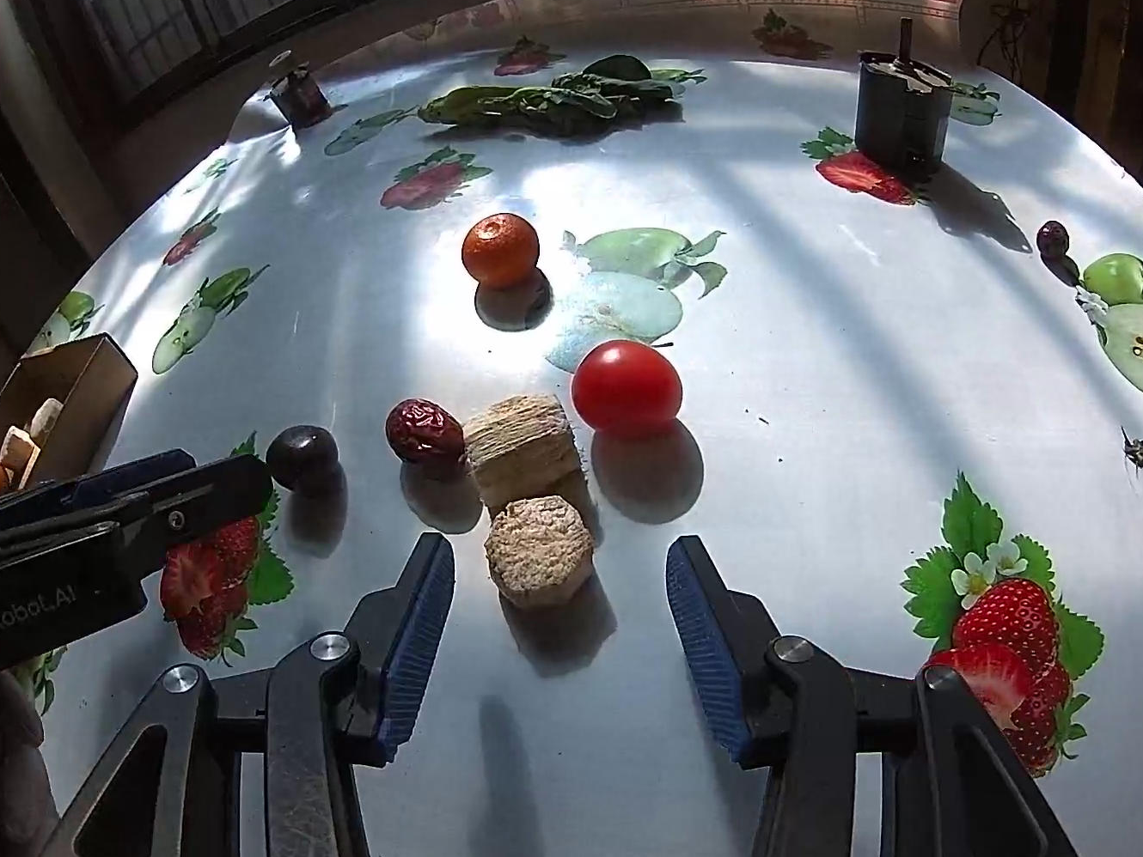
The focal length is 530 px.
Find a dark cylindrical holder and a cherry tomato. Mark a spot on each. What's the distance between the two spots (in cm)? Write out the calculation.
Dark cylindrical holder: at (906, 96), depth ≈ 19.9 cm
Cherry tomato: at (624, 391), depth ≈ 15.0 cm
Difference across the image ≈ 23.3 cm
Depth difference = 19.9 - 15.0 = 4.9 cm
Straight-line distance = √(difference across the image² + depth difference²) = √(23.3² + 4.9²) = 23.8 cm
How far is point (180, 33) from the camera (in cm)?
110.8
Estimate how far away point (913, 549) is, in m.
0.121
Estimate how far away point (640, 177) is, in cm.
26.4
